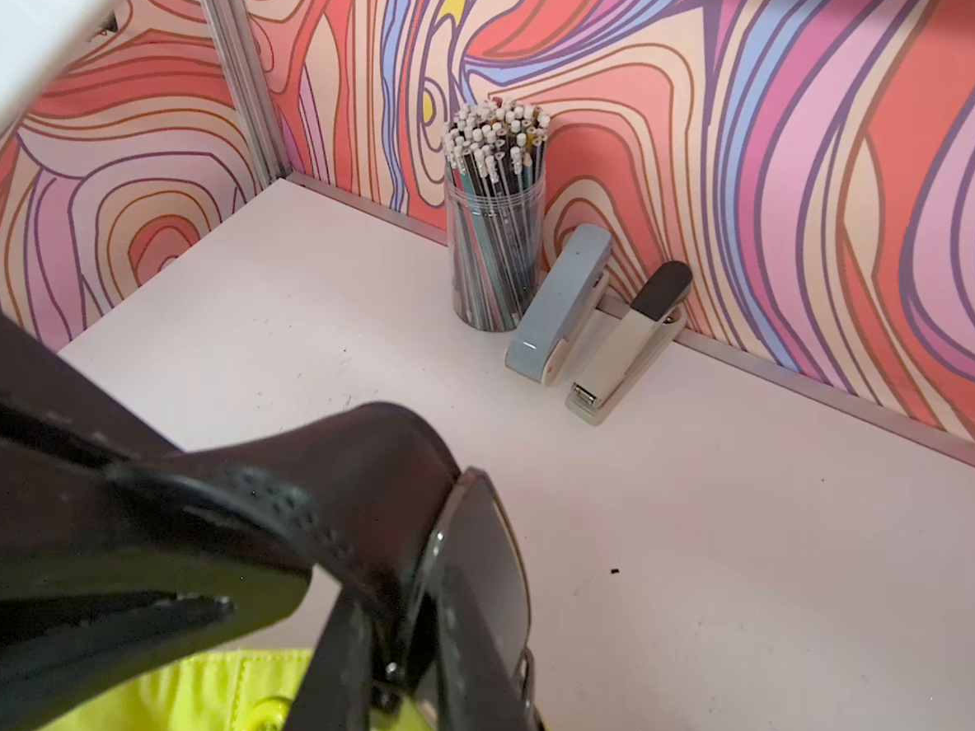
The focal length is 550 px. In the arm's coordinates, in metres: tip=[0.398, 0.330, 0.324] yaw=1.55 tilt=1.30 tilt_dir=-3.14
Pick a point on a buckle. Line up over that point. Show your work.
Buckle: pixel (491, 562)
Going straight down, the gripper lands at: (415, 600)
Error right in the image ~ 0.015 m
Error up in the image ~ 0.015 m
Image right, in the arm's axes = (cos(yaw), sin(yaw)) = (cos(1.55), sin(1.55)) = (0.021, 1.000)
Image up, in the arm's axes = (-sin(yaw), cos(yaw)) = (-1.000, 0.021)
Move = error right * image right + error up * image up = 0.015 * (0.021, 1.000) + 0.015 * (-1.000, 0.021) = (-0.015, 0.015) m
New position = tip + move = (0.398, 0.330) + (-0.015, 0.015) = (0.383, 0.345) m
Distance to move = sqrt((-0.015)**2 + 0.015**2) = 0.021 m
Already lined up (within 0.02 m)? 0.021 >= 0.02, so no
